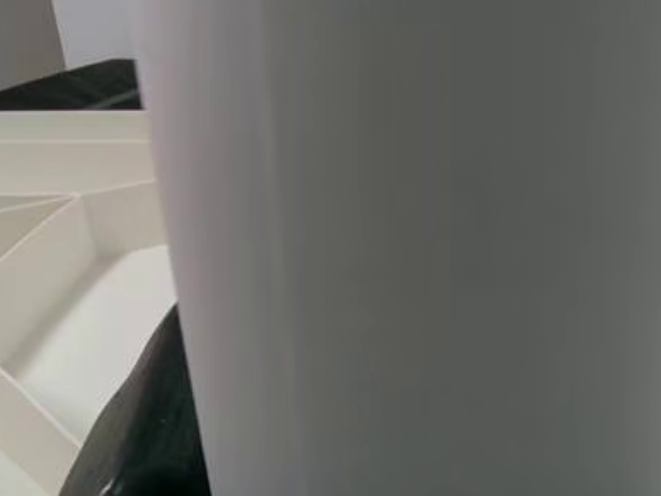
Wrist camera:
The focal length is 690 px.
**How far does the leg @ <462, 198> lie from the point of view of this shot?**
4.7 cm

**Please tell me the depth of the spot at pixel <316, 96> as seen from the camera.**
4.5 cm

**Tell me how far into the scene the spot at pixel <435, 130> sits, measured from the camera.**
4.5 cm

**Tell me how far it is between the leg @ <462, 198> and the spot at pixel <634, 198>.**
1.2 cm

